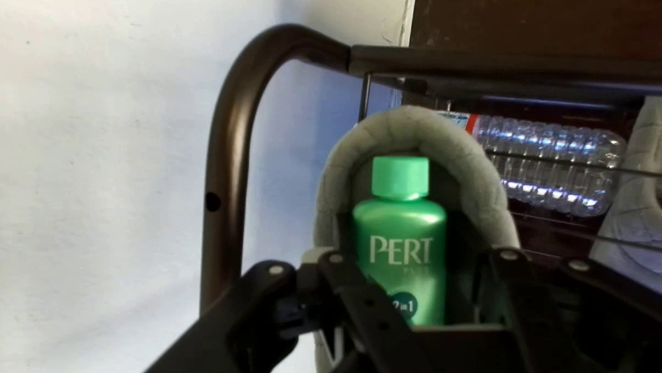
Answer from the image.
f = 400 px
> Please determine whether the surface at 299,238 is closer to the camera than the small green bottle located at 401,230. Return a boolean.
false
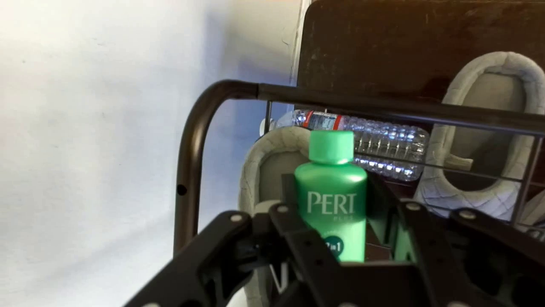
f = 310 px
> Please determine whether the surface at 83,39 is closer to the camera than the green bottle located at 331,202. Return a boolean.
false
